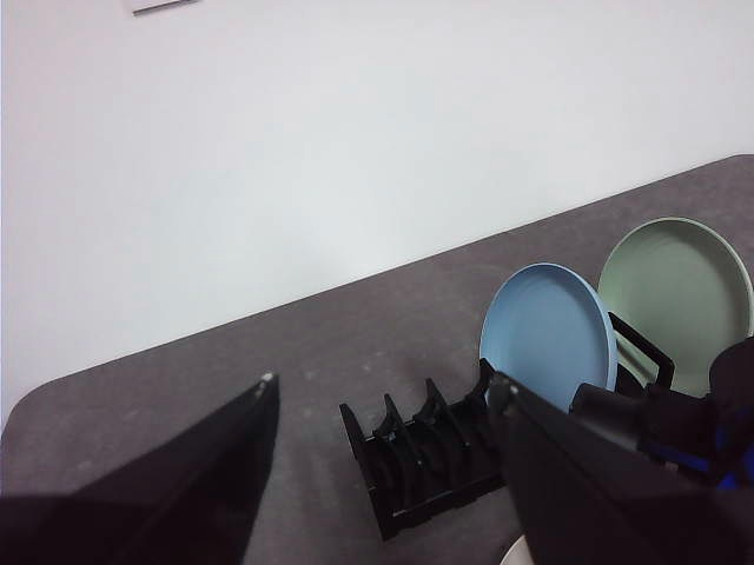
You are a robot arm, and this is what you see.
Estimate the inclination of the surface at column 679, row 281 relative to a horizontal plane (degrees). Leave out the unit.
66
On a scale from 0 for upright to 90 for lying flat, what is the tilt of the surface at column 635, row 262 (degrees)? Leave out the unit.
18
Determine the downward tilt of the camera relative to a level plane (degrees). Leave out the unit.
33
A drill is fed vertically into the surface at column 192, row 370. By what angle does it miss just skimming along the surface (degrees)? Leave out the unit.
90
